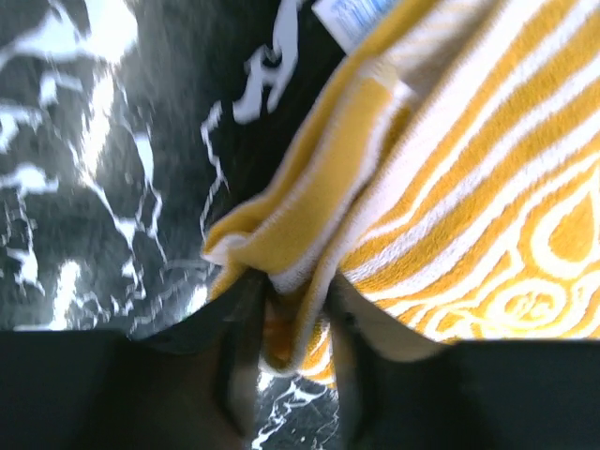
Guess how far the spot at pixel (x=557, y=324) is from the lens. About 175 mm.
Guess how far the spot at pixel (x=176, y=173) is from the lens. About 131 mm.
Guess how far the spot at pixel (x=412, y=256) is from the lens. About 143 mm.
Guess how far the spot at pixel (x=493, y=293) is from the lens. About 160 mm.
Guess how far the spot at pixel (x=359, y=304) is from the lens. About 100 mm.
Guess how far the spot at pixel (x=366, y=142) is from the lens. About 113 mm.
